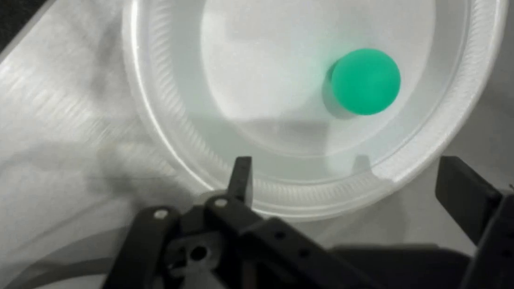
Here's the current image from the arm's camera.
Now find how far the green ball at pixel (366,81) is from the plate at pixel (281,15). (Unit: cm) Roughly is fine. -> 6 cm
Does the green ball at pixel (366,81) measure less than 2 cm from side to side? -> no
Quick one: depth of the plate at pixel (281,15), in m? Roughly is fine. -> 0.20 m
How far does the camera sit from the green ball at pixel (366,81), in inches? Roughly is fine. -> 8 in
